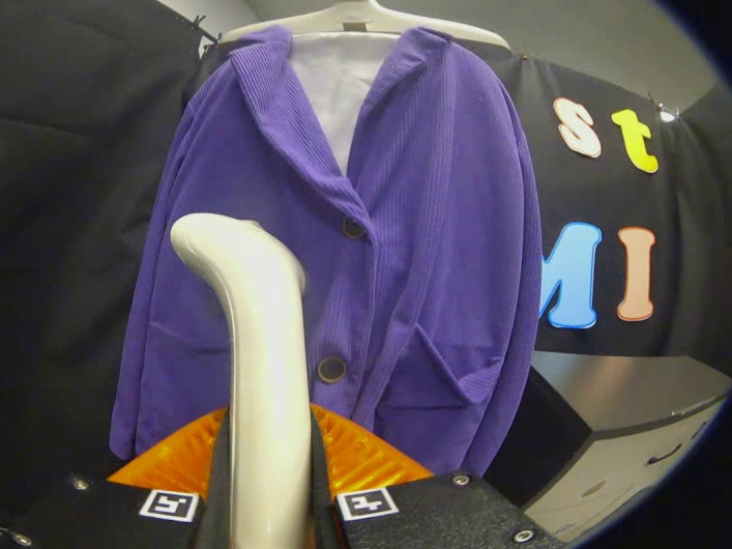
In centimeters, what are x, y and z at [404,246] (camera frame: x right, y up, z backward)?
(3.0, 2.4, -25.7)

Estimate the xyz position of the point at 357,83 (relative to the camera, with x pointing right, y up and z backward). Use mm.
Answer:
(6, 220, -296)

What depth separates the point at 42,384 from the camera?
0.493 metres

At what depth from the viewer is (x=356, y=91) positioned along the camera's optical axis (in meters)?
0.294

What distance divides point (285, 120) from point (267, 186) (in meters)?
0.071

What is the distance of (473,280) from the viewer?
0.265m

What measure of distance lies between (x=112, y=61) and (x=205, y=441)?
1.062 meters

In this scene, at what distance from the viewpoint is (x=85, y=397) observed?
0.605 m

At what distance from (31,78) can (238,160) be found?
0.690 metres

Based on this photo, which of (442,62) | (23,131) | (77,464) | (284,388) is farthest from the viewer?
(77,464)

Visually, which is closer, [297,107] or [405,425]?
[405,425]

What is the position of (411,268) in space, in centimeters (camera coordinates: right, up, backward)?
(3.4, 0.5, -25.2)

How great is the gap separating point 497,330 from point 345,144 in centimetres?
22.4

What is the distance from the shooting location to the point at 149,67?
2.280ft

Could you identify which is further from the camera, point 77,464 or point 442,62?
point 77,464

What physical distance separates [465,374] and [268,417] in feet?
0.616

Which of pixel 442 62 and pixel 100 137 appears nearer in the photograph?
pixel 442 62

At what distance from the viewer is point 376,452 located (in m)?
0.104

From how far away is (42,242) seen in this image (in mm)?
486

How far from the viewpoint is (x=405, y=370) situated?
245mm

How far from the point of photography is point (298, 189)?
0.264m

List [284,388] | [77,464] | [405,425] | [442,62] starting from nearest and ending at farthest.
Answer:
1. [284,388]
2. [405,425]
3. [442,62]
4. [77,464]

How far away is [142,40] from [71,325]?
101.5 cm
